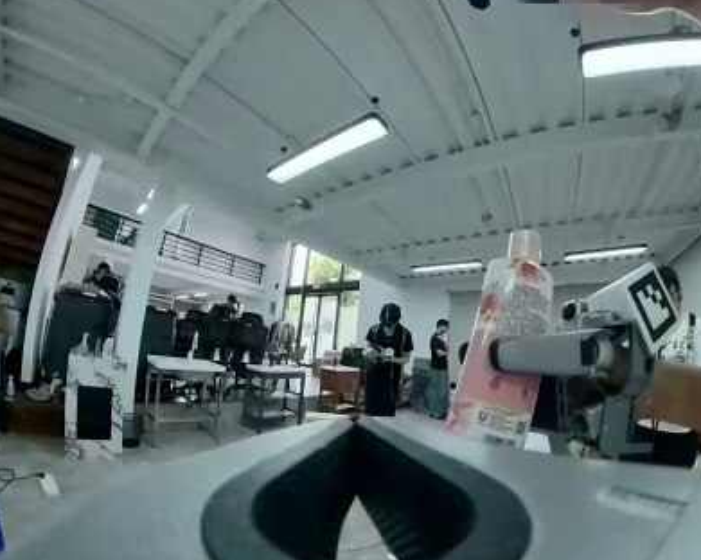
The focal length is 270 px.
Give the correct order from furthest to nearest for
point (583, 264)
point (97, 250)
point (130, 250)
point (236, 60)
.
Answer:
point (130, 250) > point (97, 250) > point (583, 264) > point (236, 60)

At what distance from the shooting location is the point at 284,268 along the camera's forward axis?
577.9 centimetres

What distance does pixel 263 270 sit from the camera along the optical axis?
5.84 metres

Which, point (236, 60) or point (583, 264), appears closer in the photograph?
point (236, 60)

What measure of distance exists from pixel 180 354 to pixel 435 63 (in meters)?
3.84

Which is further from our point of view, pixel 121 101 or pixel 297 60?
pixel 121 101

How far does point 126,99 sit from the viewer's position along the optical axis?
67.36 inches

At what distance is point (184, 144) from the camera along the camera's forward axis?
93.60 inches

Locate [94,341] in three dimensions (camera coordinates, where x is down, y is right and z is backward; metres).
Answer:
(0.541, -2.283, -1.823)

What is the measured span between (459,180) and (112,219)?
8.87 m

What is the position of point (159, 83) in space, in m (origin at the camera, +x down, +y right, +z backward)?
(-1.601, -1.513, -1.617)

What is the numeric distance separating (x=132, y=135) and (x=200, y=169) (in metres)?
0.84

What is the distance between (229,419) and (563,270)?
606.0 centimetres

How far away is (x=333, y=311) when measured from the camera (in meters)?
5.59

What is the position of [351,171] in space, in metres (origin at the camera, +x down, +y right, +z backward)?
(-1.158, 0.014, -2.775)

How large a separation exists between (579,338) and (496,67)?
6.745ft

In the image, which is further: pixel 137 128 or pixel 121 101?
pixel 137 128

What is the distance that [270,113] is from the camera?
80.06 inches

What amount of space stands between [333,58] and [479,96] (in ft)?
3.44

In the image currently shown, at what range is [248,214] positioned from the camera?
332.8 centimetres

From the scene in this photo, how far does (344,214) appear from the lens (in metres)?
3.73

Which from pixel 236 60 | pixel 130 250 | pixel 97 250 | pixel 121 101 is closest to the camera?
pixel 236 60

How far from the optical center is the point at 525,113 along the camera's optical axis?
1.71m
